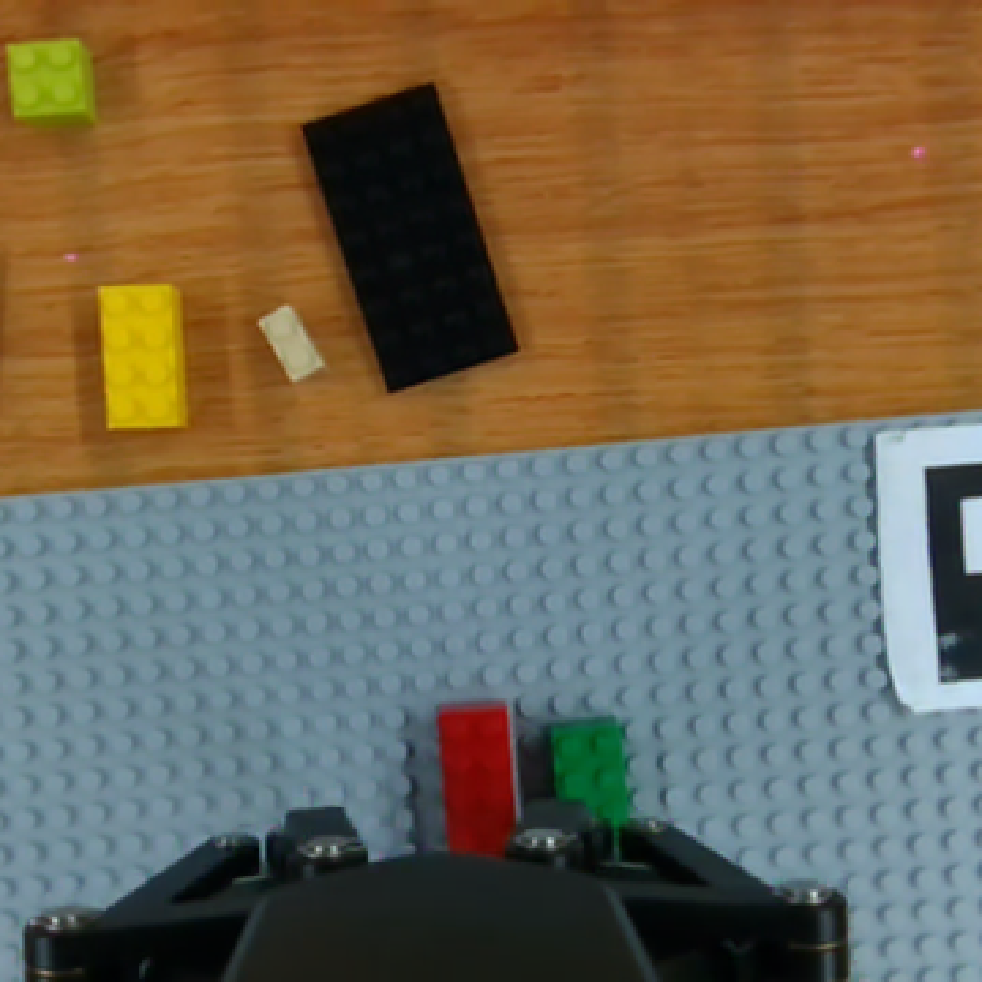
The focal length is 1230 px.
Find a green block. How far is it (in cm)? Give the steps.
Location: (47, 64)
Edge pixels: (12, 86), (94, 80)
Size in pixels = √((94 - 12)² + (86 - 80)²) = 82 px
Actual size ≈ 1.8 cm
Distance from the camera = focal length × actual size / size in pixels = 1230 × 1.8 / 82 = 27.0 cm
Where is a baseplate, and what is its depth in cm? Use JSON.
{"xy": [170, 658], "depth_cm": 29.0}
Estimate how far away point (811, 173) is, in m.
0.28
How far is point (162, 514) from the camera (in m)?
0.29
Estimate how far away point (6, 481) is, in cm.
29.0
